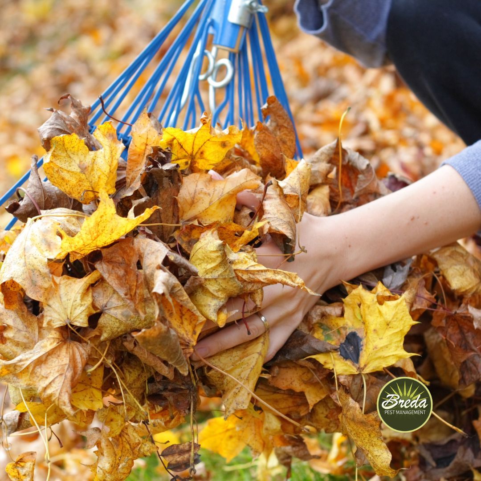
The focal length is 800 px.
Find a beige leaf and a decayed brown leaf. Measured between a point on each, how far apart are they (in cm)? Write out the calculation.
Beige leaf: at (240, 370), depth ≈ 78.8 cm
Decayed brown leaf: at (366, 435), depth ≈ 77.8 cm
Offset in the image plane ≈ 13.6 cm
Depth offset = 78.8 − 77.8 = 1.0 cm
Total distance = √(offset in the image plane² + depth offset²) = √(13.6² + 1.0²) = 13.6 cm
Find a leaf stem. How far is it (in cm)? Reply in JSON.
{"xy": [252, 394], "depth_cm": 75.9}
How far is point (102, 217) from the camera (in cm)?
69.1
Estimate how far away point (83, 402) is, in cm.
76.1
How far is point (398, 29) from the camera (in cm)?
111.5
